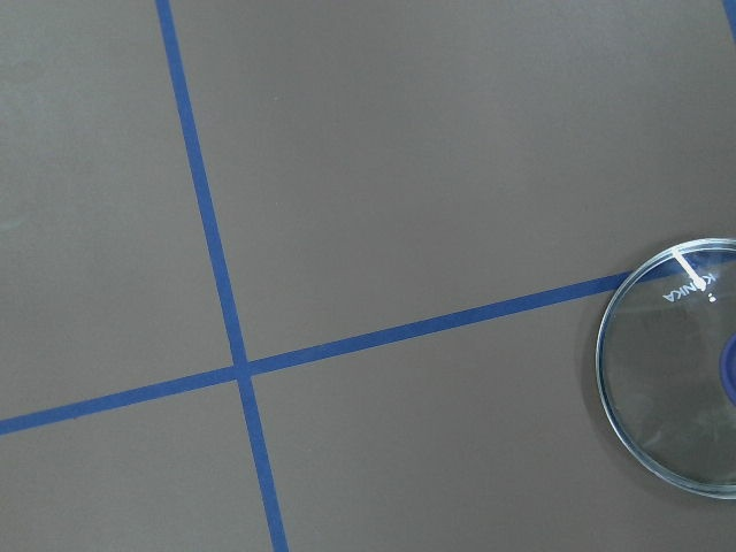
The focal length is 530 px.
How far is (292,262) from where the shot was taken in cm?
38.1

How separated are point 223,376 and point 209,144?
0.551 feet

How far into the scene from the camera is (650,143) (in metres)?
0.379

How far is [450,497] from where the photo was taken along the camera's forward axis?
36.7 cm

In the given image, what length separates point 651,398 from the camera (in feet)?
1.204

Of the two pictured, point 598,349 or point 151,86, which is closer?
point 598,349

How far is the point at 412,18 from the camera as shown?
1.281 ft

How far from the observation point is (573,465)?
366 mm

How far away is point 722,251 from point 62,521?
0.501 metres

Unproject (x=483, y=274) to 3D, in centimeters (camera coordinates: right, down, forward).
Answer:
(8.1, -0.3, 37.6)

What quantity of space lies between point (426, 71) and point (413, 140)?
52 millimetres

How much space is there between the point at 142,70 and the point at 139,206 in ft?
0.333

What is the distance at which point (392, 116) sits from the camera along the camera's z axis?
0.386 m

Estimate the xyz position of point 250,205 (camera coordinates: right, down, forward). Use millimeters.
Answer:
(-85, -53, 385)

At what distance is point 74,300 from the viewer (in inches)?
15.13

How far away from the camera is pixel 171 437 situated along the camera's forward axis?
0.376 metres

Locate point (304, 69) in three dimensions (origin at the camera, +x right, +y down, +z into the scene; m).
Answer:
(-0.047, -0.153, 0.390)

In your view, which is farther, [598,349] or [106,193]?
[106,193]

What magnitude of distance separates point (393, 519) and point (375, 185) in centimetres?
23.3

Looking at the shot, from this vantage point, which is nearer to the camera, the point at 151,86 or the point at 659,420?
the point at 659,420

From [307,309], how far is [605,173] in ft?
0.763
